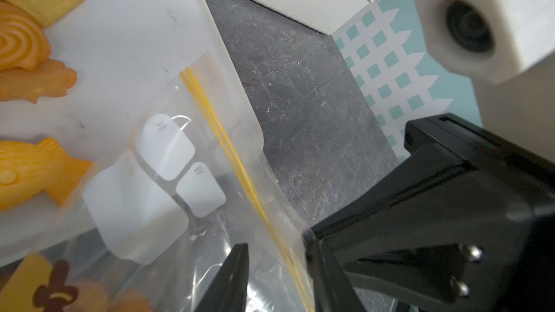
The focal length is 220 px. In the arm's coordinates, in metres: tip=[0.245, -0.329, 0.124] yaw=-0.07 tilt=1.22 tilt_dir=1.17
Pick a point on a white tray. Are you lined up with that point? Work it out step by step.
White tray: pixel (141, 27)
Spot straight below the gripper: (179, 274)
Error right in the picture ≈ -0.091 m
Error up in the picture ≈ 0.196 m
Picture right, in the arm's axes = (cos(yaw), sin(yaw)) = (cos(-0.07), sin(-0.07)) = (0.998, -0.070)
Picture up, in the arm's axes = (-sin(yaw), cos(yaw)) = (0.070, 0.998)
Move = error right × picture right + error up × picture up = -0.091 × (0.998, -0.070) + 0.196 × (0.070, 0.998) = (-0.077, 0.202) m
Target = tip + move = (0.245, -0.329) + (-0.077, 0.202) = (0.168, -0.127) m
Distance to move = √((-0.077)² + 0.202²) = 0.216 m
Lined up (within 0.02 m)? 0.216 ≥ 0.02, so no
